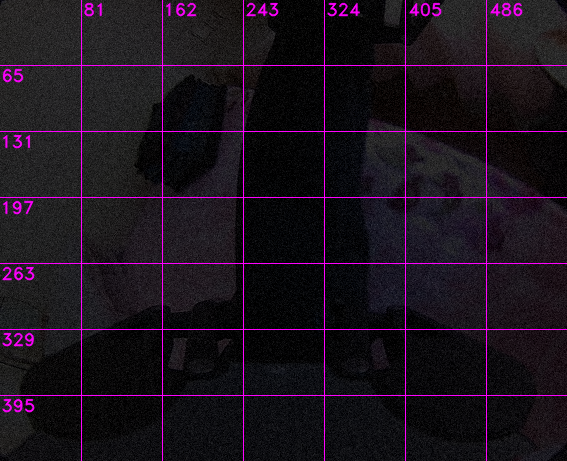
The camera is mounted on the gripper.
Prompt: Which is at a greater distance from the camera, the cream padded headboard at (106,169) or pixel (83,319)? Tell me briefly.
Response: The cream padded headboard at (106,169).

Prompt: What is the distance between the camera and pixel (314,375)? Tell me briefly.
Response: Somewhere near 2.4 inches.

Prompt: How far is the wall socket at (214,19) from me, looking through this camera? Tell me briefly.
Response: Close to 37.0 inches.

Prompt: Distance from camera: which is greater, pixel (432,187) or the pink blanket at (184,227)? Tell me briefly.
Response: It would be the pink blanket at (184,227).

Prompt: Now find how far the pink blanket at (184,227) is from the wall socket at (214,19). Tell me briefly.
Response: Looks like 40.8 inches.

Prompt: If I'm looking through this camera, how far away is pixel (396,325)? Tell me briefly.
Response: The camera is 3.2 inches from pixel (396,325).

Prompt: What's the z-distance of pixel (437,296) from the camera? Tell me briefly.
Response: 9.8 inches.

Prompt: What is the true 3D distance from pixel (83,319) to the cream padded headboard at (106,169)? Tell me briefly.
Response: About 22.9 inches, straight-line.

